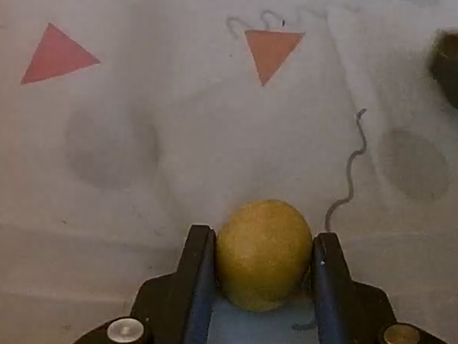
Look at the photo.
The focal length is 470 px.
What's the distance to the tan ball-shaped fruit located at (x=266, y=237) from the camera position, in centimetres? 10.7cm.
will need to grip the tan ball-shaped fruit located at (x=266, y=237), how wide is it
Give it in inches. 0.9in.
